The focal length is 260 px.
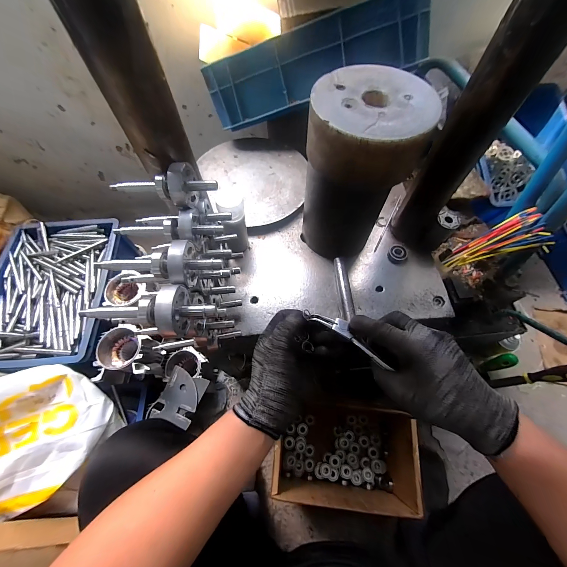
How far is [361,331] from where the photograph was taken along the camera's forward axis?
12.39 inches

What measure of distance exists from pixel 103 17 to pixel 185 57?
681mm

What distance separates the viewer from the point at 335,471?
0.683 metres

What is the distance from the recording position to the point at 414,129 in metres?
0.274

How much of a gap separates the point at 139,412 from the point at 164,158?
62.0 cm

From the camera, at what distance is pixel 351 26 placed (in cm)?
47.1

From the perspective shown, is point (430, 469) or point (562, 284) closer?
point (430, 469)

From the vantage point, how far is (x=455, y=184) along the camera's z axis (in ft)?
1.305

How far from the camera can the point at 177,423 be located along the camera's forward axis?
0.633 metres

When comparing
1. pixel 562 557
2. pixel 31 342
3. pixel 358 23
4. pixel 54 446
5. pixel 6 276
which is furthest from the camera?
pixel 6 276

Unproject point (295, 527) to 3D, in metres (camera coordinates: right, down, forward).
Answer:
(0.031, 0.619, 0.663)

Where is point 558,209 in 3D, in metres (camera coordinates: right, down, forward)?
(0.421, -0.113, 0.400)

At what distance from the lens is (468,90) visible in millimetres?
307

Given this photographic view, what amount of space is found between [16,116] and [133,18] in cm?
96.7

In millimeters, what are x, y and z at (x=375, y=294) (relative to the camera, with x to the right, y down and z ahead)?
(165, 20, 467)

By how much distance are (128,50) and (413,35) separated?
51.6cm

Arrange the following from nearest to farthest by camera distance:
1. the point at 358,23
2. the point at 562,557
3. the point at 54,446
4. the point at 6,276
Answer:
1. the point at 562,557
2. the point at 358,23
3. the point at 54,446
4. the point at 6,276

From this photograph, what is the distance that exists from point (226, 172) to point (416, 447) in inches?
28.56

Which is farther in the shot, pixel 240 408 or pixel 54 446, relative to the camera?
pixel 54 446

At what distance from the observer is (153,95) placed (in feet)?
0.860

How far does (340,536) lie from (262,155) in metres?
0.933

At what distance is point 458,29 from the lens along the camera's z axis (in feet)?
2.233

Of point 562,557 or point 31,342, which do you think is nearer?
point 562,557
